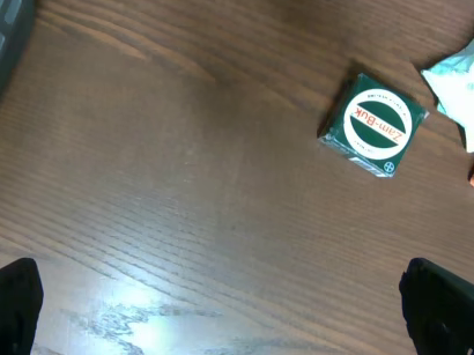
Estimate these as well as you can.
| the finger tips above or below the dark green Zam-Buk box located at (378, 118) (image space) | below |
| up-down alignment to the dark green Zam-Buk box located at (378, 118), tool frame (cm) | 3.8 down |
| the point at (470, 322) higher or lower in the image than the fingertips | lower |
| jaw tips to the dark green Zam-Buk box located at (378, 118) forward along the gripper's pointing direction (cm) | 20.8 |
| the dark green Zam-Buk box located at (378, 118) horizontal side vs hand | right |
